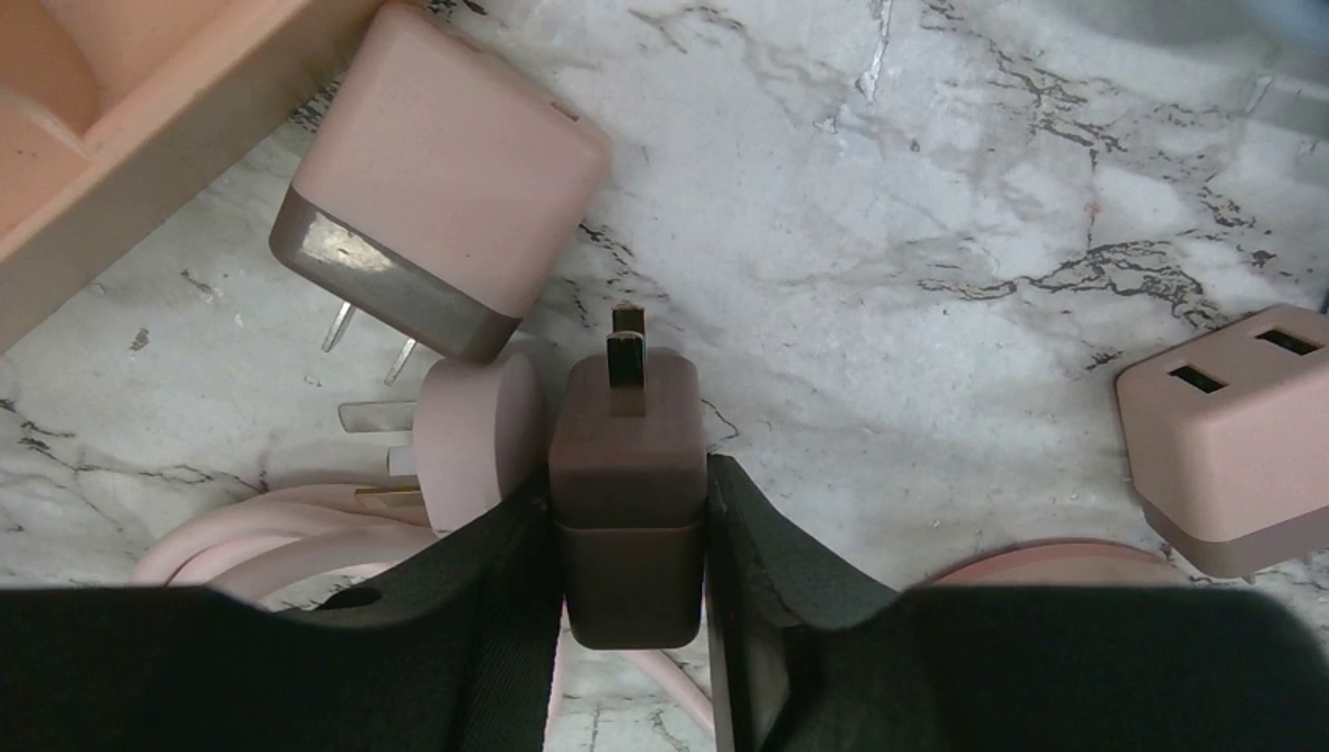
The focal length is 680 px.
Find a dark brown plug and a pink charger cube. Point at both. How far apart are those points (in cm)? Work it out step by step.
Dark brown plug: at (627, 431), depth ≈ 11.7 cm
Pink charger cube: at (431, 180), depth ≈ 10.3 cm
Difference in the image plane ≈ 4.9 cm
Depth difference = 11.7 − 10.3 = 1.4 cm
Total distance = √(difference in the image plane² + depth difference²) = √(4.9² + 1.4²) = 5.1 cm
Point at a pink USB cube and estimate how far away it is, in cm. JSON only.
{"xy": [1238, 431], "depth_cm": 13.0}
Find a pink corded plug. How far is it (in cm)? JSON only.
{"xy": [478, 439], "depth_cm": 11.7}
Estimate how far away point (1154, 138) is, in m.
0.130
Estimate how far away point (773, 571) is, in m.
0.083
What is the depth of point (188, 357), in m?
0.142
